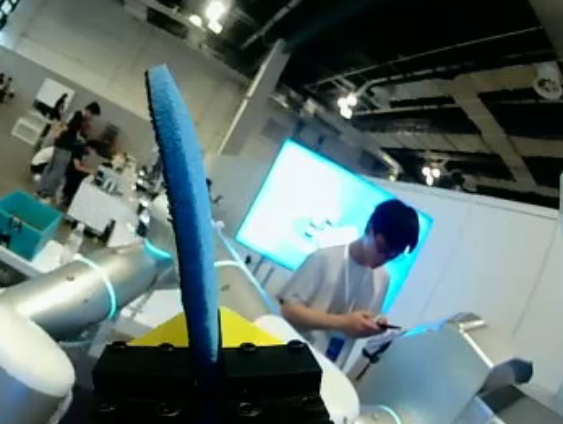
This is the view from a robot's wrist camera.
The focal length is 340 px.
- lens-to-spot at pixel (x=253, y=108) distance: 673 cm.
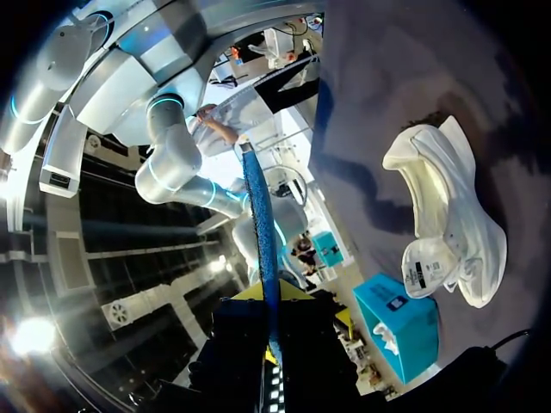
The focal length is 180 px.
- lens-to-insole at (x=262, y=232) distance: 8 cm.
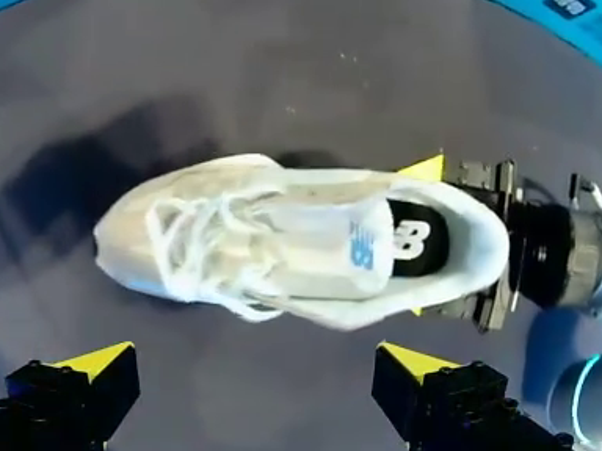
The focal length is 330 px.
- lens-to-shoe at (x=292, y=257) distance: 19 cm.
